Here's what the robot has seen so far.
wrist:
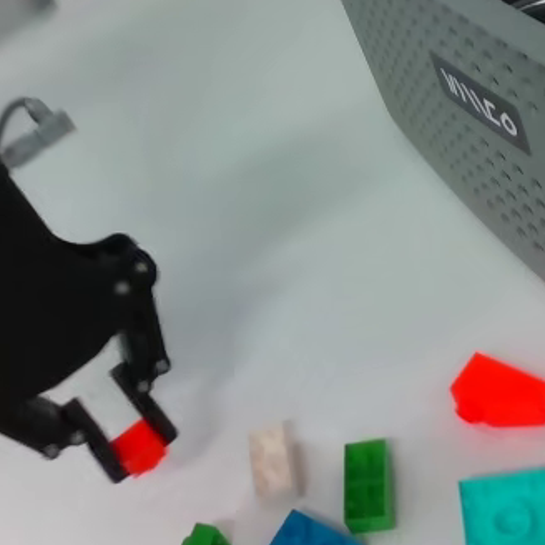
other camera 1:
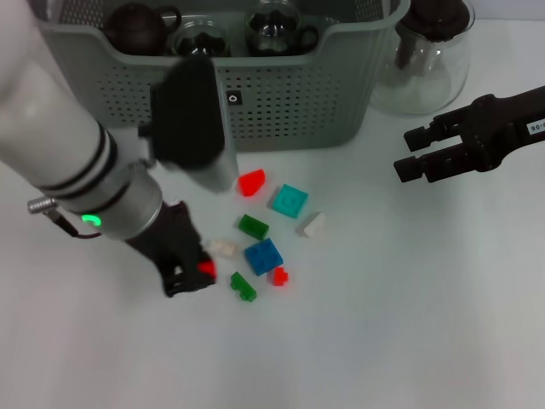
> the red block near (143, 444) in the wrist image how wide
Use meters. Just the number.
0.018
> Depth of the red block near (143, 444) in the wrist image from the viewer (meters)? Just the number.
0.394
